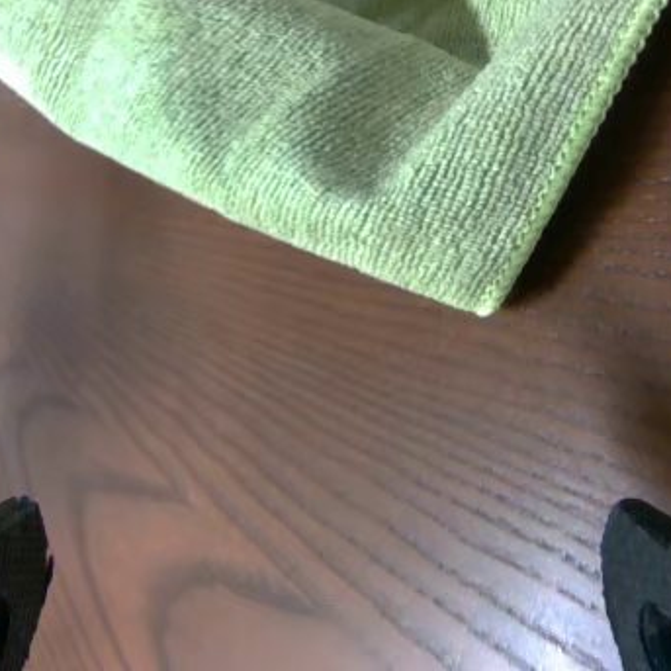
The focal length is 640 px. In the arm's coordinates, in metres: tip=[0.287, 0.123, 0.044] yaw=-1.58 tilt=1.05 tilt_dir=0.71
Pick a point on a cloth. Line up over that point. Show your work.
Cloth: at (364, 102)
Where the gripper would land: (525, 537)
Offset right in the image ≈ -0.013 m
Offset up in the image ≈ 0.095 m
Image right, in the arm's axes = (cos(yaw), sin(yaw)) = (cos(-1.58), sin(-1.58)) = (-0.009, -1.000)
Image up, in the arm's axes = (-sin(yaw), cos(yaw)) = (1.000, -0.009)
Move = offset right × image right + offset up × image up = -0.013 × (-0.009, -1.000) + 0.095 × (1.000, -0.009) = (0.095, 0.012) m
New position = tip + move = (0.287, 0.123) + (0.095, 0.012) = (0.382, 0.135) m
Length of the move = √(0.095² + 0.012²) = 0.096 m
Lined up before moving (within 0.02 m)? 0.096 ≥ 0.02, so no
